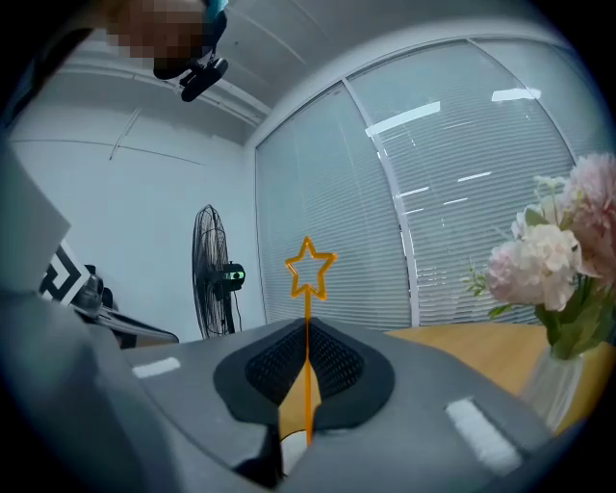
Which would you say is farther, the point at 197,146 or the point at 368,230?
the point at 197,146

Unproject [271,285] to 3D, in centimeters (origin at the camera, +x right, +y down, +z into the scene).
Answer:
(-31.1, 33.5, 117.5)

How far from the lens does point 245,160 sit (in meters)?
1.559

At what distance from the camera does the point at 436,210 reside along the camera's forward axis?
510mm

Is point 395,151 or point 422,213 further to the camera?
point 395,151

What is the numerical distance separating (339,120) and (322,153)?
276 mm

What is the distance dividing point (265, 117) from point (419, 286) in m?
2.210

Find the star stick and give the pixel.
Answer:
(308, 279)

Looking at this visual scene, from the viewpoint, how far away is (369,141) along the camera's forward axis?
0.702 metres

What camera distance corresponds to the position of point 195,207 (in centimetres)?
112.5

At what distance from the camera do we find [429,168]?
0.518 metres

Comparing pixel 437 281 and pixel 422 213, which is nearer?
pixel 437 281

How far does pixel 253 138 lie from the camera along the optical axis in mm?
1521

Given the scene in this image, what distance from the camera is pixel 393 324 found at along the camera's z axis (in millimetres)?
599

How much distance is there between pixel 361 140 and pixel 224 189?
4.518ft

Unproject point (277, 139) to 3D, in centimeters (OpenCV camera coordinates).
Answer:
(-31.0, -105.0, 123.4)

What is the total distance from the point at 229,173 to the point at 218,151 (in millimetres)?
335

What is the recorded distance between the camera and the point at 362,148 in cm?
73.1
